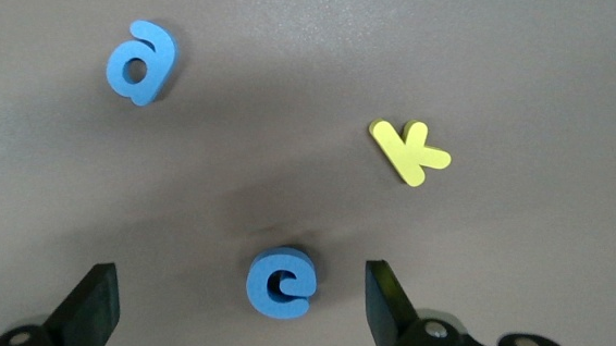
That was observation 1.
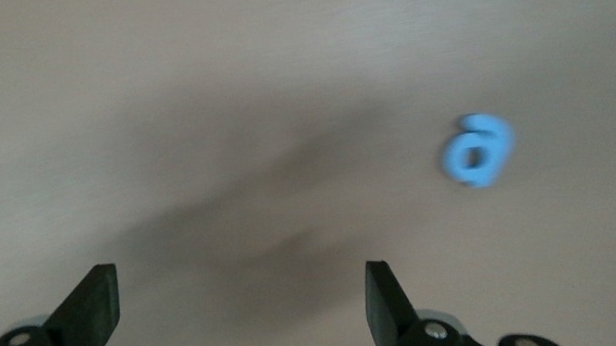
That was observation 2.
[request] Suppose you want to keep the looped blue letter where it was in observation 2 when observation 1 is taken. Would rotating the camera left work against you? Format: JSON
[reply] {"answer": "no"}
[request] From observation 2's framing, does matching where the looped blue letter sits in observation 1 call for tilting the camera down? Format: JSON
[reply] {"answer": "yes"}
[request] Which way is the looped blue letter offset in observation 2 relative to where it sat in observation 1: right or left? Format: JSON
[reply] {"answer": "right"}
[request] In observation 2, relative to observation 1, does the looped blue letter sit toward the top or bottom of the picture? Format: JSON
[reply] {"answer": "bottom"}
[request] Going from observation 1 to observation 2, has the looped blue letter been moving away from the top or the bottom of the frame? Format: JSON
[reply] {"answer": "the top"}
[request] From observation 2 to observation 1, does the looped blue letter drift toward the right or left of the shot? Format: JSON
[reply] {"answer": "left"}
